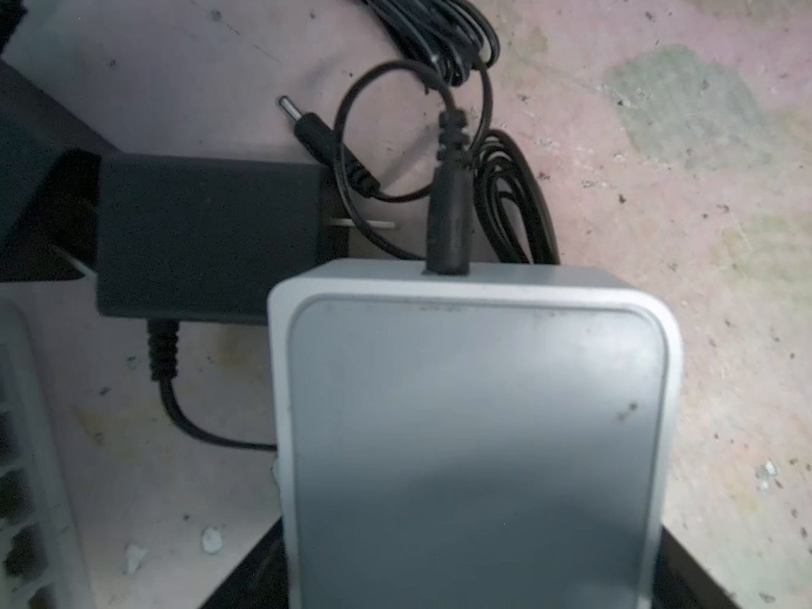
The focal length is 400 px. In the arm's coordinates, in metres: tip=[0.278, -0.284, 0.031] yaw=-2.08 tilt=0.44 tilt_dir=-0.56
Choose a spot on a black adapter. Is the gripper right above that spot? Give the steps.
Black adapter: pixel (200, 232)
Going straight down, the gripper lands at: (457, 517)
Error right in the image ≈ -0.057 m
Error up in the image ≈ 0.062 m
Image right, in the arm's axes = (cos(yaw), sin(yaw)) = (cos(-2.08), sin(-2.08)) = (-0.487, -0.873)
Image up, in the arm's axes = (-sin(yaw), cos(yaw)) = (0.873, -0.487)
Move = error right × image right + error up × image up = -0.057 × (-0.487, -0.873) + 0.062 × (0.873, -0.487) = (0.082, 0.020) m
Goal = tip + move = (0.278, -0.284) + (0.082, 0.020) = (0.360, -0.264) m
Length of the move = √(0.082² + 0.020²) = 0.084 m
Lined up (within 0.02 m)? 0.084 ≥ 0.02, so no
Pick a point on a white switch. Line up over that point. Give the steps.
White switch: pixel (474, 437)
Going straight down, the gripper lands at: (457, 517)
Error right in the image ≈ 0.002 m
Error up in the image ≈ 0.027 m
Image right, in the arm's axes = (cos(yaw), sin(yaw)) = (cos(-2.08), sin(-2.08)) = (-0.487, -0.873)
Image up, in the arm's axes = (-sin(yaw), cos(yaw)) = (0.873, -0.487)
Move = error right × image right + error up × image up = 0.002 × (-0.487, -0.873) + 0.027 × (0.873, -0.487) = (0.023, -0.015) m
Goal = tip + move = (0.278, -0.284) + (0.023, -0.015) = (0.301, -0.299) m
Length of the move = √(0.023² + (-0.015)²) = 0.027 m
Lined up before moving (within 0.02 m)? 0.027 ≥ 0.02, so no
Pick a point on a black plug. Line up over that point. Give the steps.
Black plug: pixel (448, 226)
Going straight down, the gripper lands at: (457, 517)
Error right in the image ≈ -0.002 m
Error up in the image ≈ 0.061 m
Image right, in the arm's axes = (cos(yaw), sin(yaw)) = (cos(-2.08), sin(-2.08)) = (-0.487, -0.873)
Image up, in the arm's axes = (-sin(yaw), cos(yaw)) = (0.873, -0.487)
Move = error right × image right + error up × image up = -0.002 × (-0.487, -0.873) + 0.061 × (0.873, -0.487) = (0.054, -0.028) m
Goal = tip + move = (0.278, -0.284) + (0.054, -0.028) = (0.332, -0.312) m
Length of the move = √(0.054² + (-0.028)²) = 0.061 m
Lined up before moving (within 0.02 m)? 0.061 ≥ 0.02, so no
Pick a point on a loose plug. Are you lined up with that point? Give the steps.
Loose plug: pixel (312, 130)
Going straight down, the gripper lands at: (457, 517)
Error right in the image ≈ -0.039 m
Error up in the image ≈ 0.090 m
Image right, in the arm's axes = (cos(yaw), sin(yaw)) = (cos(-2.08), sin(-2.08)) = (-0.487, -0.873)
Image up, in the arm's axes = (-sin(yaw), cos(yaw)) = (0.873, -0.487)
Move = error right × image right + error up × image up = -0.039 × (-0.487, -0.873) + 0.090 × (0.873, -0.487) = (0.098, -0.010) m
Goal = tip + move = (0.278, -0.284) + (0.098, -0.010) = (0.376, -0.294) m
Length of the move = √(0.098² + (-0.010)²) = 0.099 m
Lined up (within 0.02 m)? 0.099 ≥ 0.02, so no
